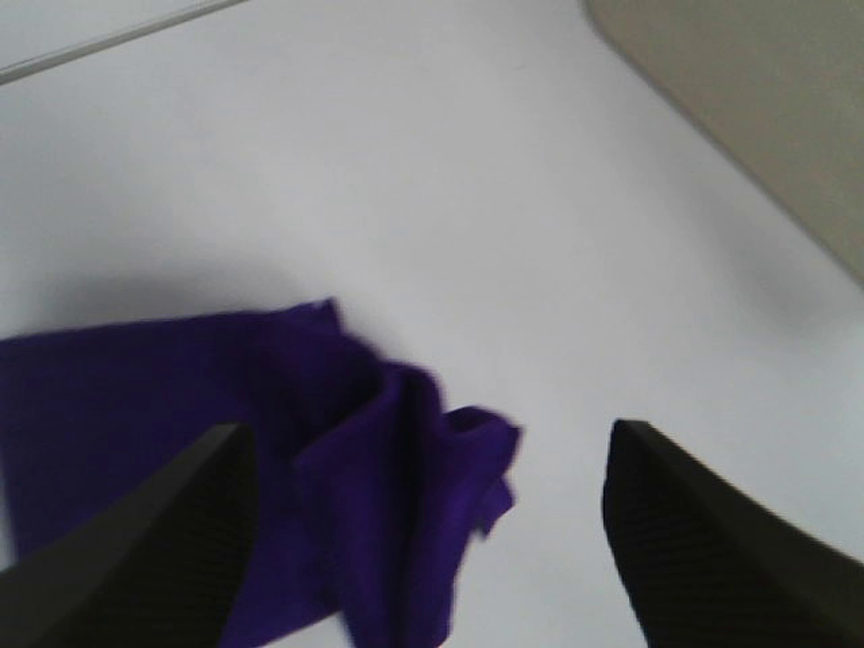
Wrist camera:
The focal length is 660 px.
[request] Check the distance from my fingertips to the cloth near [380, 485]. [cm] Return JSON.
[reply] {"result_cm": 16.2}
